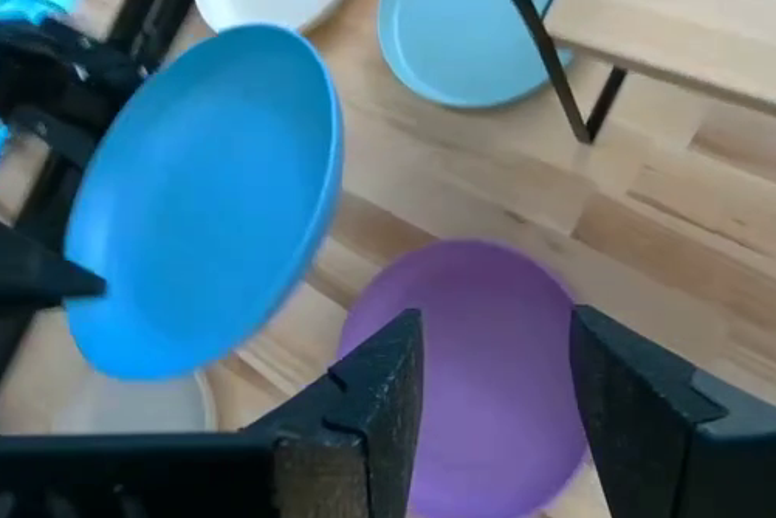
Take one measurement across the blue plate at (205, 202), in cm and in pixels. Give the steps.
Actual size ≈ 19.7 cm
Edge pixels: (108, 374), (298, 36)
Size in the image = √((298 − 108)² + (374 − 36)²) = 388 px
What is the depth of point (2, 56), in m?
0.42
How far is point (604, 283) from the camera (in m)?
0.35
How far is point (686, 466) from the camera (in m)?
0.06
